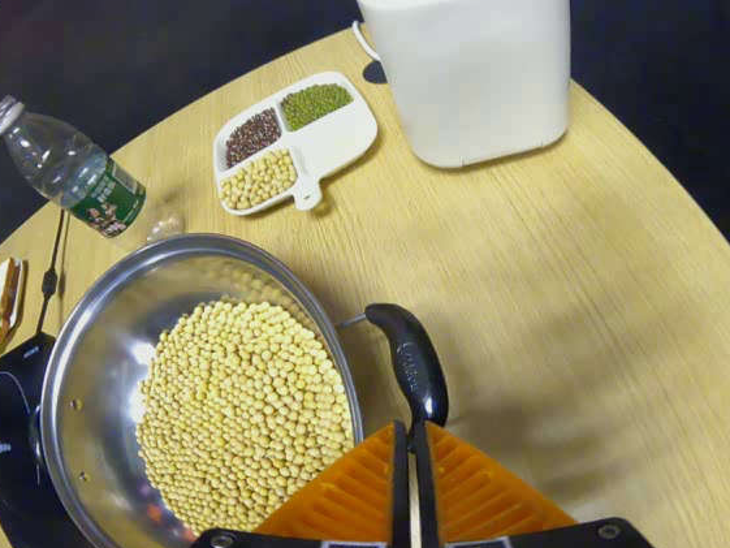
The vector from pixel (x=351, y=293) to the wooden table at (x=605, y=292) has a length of 148 mm.
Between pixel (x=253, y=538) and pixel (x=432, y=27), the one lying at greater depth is pixel (x=432, y=27).
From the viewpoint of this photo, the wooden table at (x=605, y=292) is 206 mm away.
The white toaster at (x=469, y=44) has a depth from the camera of 185 mm.
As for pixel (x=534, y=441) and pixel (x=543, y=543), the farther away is pixel (x=534, y=441).
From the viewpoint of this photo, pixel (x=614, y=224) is 221 mm away.
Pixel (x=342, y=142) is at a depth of 310 mm.
